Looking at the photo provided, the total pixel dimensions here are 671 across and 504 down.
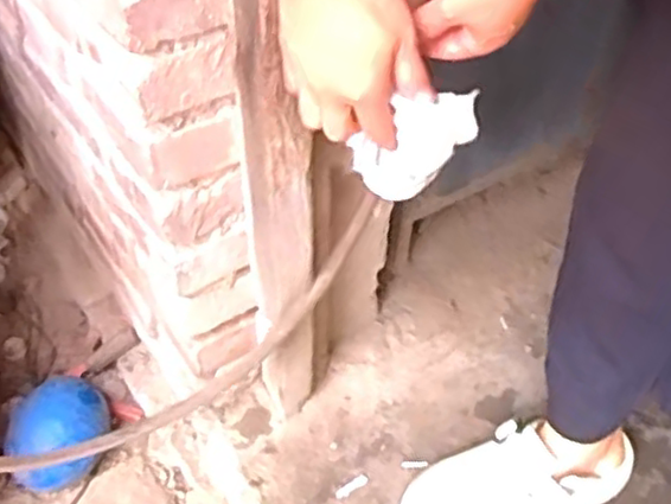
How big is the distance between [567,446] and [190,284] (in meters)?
0.393

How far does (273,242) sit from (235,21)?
0.643 feet

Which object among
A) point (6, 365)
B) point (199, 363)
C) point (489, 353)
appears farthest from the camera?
point (6, 365)

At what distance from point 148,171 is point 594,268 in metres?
0.369

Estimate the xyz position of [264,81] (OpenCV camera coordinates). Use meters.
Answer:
(-0.051, -0.123, 0.558)

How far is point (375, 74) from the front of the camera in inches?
18.98

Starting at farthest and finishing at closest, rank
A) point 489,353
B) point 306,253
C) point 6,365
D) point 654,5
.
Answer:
point 6,365, point 489,353, point 306,253, point 654,5

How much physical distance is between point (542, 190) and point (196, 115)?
0.670 metres

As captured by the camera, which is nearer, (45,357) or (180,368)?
(180,368)

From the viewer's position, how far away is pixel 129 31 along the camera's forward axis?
525mm

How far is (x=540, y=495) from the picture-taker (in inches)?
29.46

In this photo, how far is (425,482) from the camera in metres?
0.808

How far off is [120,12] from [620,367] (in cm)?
50.7

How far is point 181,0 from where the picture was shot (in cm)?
53.9

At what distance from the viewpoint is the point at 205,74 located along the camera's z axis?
59.4cm

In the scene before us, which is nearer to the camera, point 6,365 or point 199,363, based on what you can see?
point 199,363

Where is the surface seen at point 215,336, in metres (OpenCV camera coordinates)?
(-0.124, 0.087, 0.805)

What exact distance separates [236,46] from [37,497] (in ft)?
2.004

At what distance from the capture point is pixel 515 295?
3.277ft

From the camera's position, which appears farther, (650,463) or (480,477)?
(650,463)

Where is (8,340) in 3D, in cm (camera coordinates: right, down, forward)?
(-44.8, 12.2, 105.8)

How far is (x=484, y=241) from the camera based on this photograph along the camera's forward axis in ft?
3.582

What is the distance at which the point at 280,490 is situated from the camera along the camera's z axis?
816 millimetres
